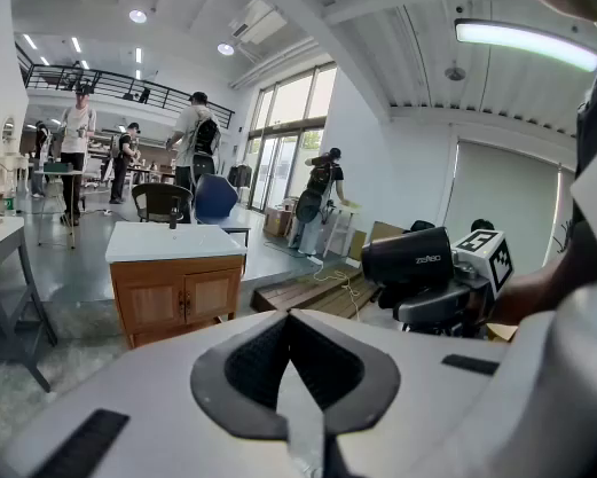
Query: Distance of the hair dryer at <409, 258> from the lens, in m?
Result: 0.190
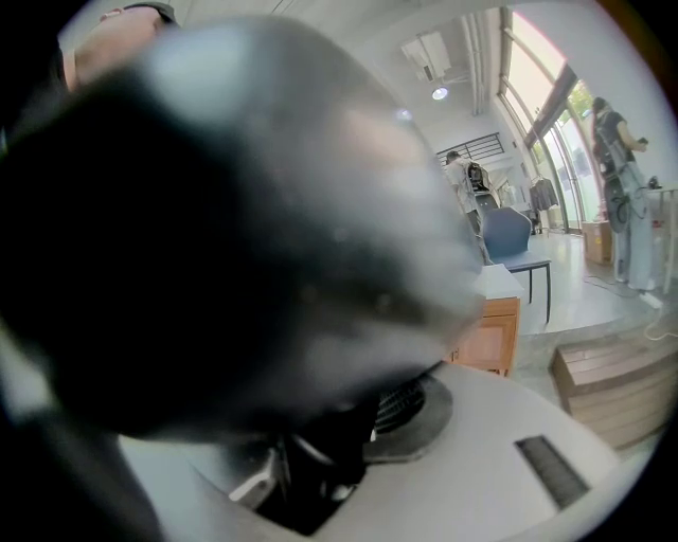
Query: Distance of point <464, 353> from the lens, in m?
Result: 0.578
